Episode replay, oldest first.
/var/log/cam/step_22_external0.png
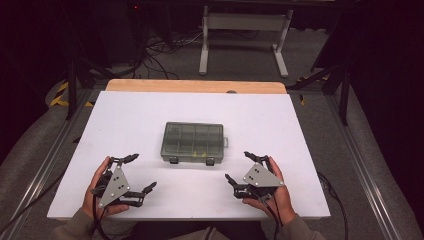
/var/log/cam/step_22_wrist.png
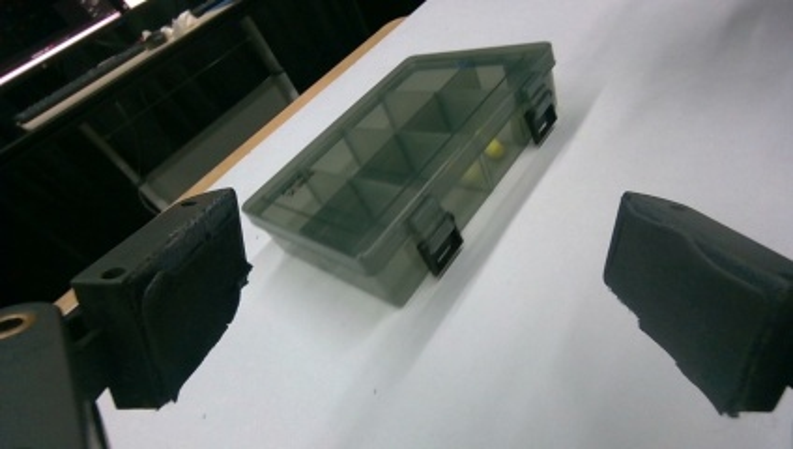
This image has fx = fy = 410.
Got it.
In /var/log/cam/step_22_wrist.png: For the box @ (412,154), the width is 0.21 m.
